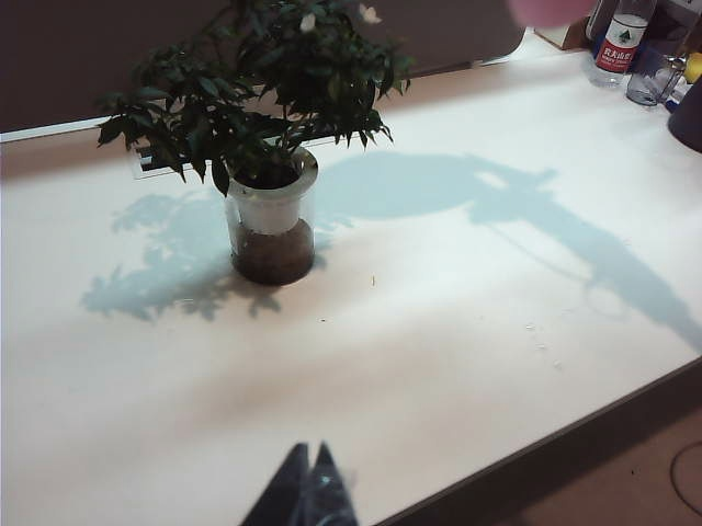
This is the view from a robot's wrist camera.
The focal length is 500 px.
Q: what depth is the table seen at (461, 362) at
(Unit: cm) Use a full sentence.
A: From the viewpoint of this photo, the table seen at (461, 362) is 55.1 cm away.
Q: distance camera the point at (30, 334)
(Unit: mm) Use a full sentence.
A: Looking through the camera, the point at (30, 334) is about 534 mm away.
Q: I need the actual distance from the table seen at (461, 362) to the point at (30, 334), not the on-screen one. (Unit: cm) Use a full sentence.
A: The point at (30, 334) lies at a distance from the table seen at (461, 362) of about 46.6 cm.
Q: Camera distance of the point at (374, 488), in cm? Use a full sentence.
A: The distance between the lens and the point at (374, 488) is 45.1 cm.
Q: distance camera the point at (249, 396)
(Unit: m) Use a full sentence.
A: Seen from the camera, the point at (249, 396) lies at a depth of 0.504 m.
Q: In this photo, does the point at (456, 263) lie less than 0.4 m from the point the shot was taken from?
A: no
